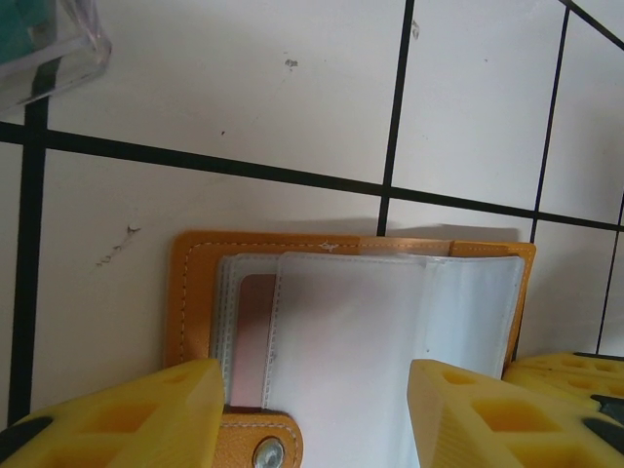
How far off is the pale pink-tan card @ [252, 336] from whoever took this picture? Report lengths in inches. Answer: The camera is 4.0 inches from the pale pink-tan card @ [252, 336].
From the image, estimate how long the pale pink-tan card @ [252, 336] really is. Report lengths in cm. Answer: It measures roughly 3.6 centimetres.
